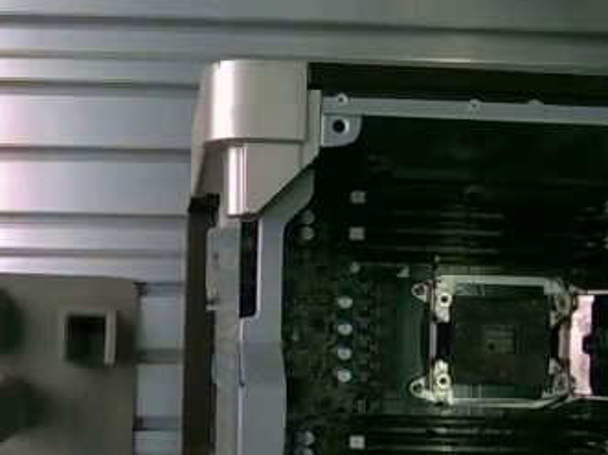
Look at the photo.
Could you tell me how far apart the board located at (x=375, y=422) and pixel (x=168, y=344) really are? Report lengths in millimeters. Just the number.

127

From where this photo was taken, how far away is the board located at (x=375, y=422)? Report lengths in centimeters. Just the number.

41.4

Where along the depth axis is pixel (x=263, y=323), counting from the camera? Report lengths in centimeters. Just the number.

27.6

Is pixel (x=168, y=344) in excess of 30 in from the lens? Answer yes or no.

No

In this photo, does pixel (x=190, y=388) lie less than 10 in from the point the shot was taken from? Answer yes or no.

No

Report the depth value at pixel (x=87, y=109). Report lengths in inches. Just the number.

16.9

